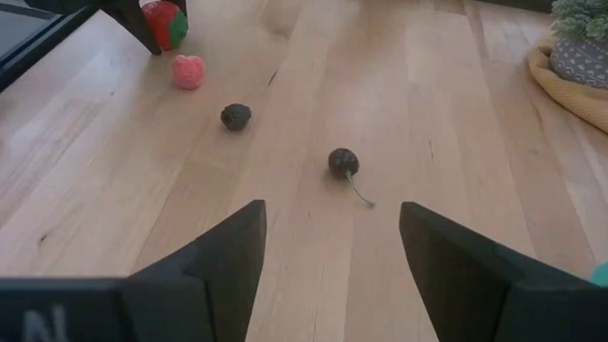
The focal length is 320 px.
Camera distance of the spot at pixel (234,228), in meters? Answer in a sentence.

The spot at pixel (234,228) is at a depth of 0.082 m.

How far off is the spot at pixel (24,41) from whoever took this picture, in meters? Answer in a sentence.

In this image, the depth of the spot at pixel (24,41) is roughly 0.321 m.

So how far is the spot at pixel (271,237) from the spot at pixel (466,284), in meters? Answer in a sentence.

The distance separating the spot at pixel (271,237) and the spot at pixel (466,284) is roughly 0.167 m.

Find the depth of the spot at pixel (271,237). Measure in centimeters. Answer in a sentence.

Measured from the camera, the spot at pixel (271,237) is 22.6 cm away.

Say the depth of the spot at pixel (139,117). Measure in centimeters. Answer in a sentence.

The estimated depth of the spot at pixel (139,117) from the camera is 28.0 cm.

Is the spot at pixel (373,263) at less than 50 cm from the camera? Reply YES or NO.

YES

